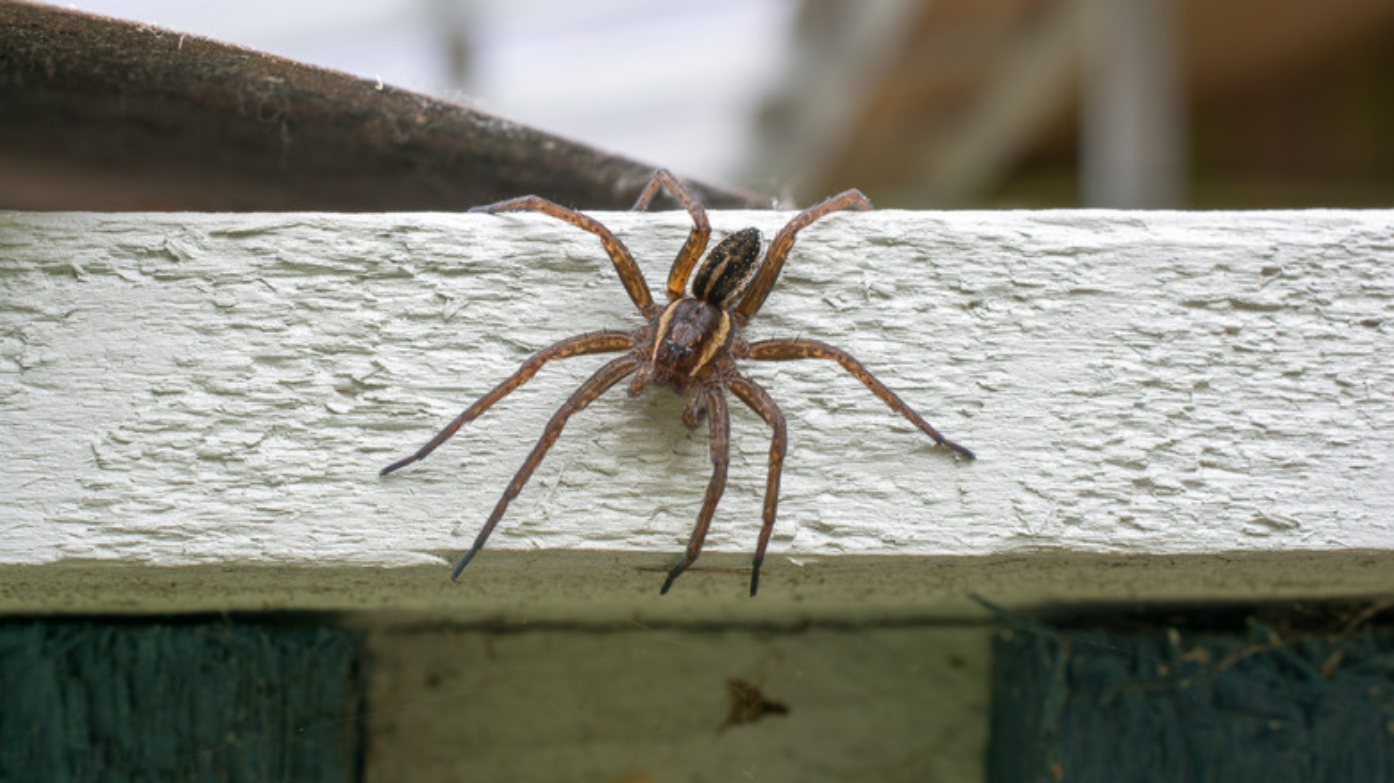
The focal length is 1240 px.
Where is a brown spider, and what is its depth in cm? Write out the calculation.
Pixel: (681, 353)
Endpoints: (386, 471), (869, 208)
Size in the image = sqrt((869 - 386)**2 + (471 - 208)**2) = 550 px
True size ~ 5.8 cm
Depth = focal length * true size / size in the image = 1240 * 5.8 / 550 = 13.1 cm
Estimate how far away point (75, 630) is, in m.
0.135
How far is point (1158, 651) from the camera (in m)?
0.139
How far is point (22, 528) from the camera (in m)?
0.117
